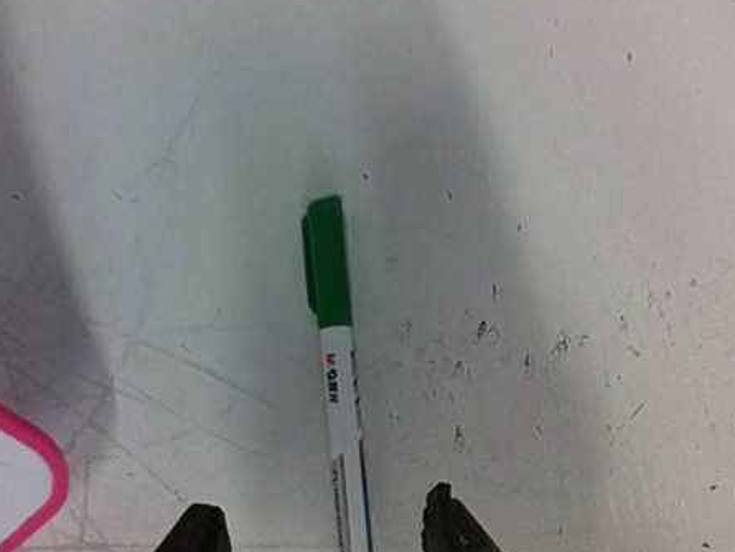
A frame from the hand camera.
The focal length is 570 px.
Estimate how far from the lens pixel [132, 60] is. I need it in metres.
0.217
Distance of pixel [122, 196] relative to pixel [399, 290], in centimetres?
11.2
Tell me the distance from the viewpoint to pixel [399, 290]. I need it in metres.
0.182
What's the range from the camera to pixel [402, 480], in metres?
0.170
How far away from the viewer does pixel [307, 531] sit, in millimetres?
171
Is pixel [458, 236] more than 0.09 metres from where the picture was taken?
Yes
